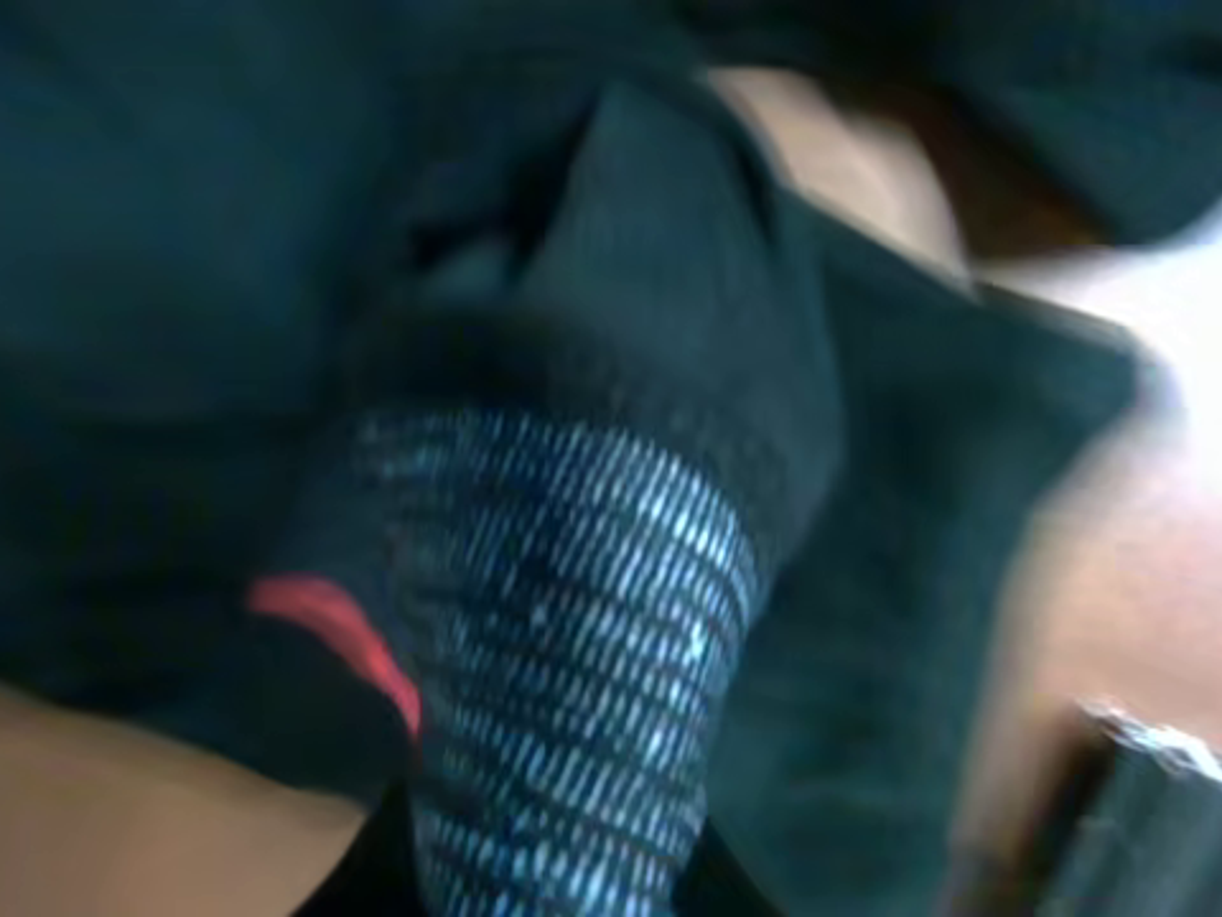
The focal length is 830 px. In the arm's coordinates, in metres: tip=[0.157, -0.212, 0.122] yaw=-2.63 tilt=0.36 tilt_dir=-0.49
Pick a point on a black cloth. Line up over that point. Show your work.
Black cloth: at (95, 205)
Going straight down, the gripper lands at: (634, 530)
Error right in the picture ≈ -0.147 m
Error up in the picture ≈ 0.085 m
Picture right, in the arm's axes = (cos(yaw), sin(yaw)) = (cos(-2.63), sin(-2.63)) = (-0.872, -0.490)
Picture up, in the arm's axes = (-sin(yaw), cos(yaw)) = (0.490, -0.872)
Move = error right × picture right + error up × picture up = -0.147 × (-0.872, -0.490) + 0.085 × (0.490, -0.872) = (0.170, -0.002) m
New position = tip + move = (0.157, -0.212) + (0.170, -0.002) = (0.327, -0.214) m
Length of the move = √(0.170² + (-0.002)²) = 0.170 m
Already lined up (within 0.02 m)? 0.170 ≥ 0.02, so no
